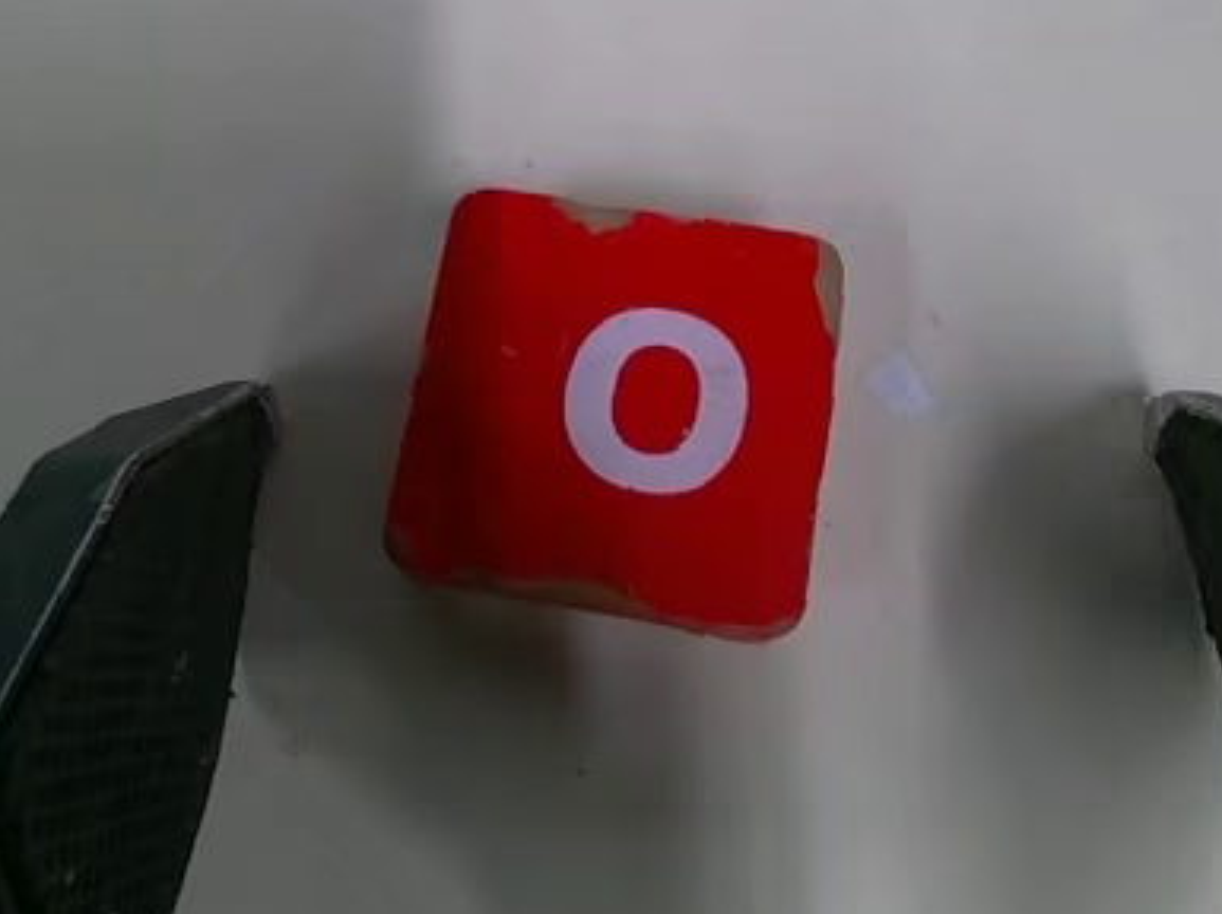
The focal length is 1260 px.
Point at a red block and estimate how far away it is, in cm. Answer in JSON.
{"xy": [623, 379], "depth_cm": 9.5}
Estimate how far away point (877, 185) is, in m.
0.110
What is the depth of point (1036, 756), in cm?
9.9
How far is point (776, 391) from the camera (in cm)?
9.6
